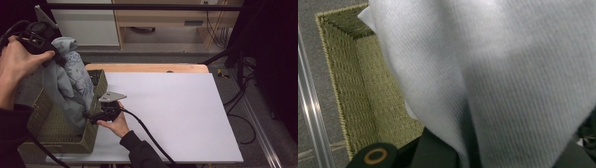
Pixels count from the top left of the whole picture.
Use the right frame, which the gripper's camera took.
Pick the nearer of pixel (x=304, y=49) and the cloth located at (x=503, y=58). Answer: The cloth located at (x=503, y=58)
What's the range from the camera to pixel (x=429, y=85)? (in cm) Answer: 7 centimetres
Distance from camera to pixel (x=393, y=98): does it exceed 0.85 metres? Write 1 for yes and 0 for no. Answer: 0
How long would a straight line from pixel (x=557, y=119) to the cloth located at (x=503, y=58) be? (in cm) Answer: 2 centimetres
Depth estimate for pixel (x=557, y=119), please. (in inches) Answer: 2 inches
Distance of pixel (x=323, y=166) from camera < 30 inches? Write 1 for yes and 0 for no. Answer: 0
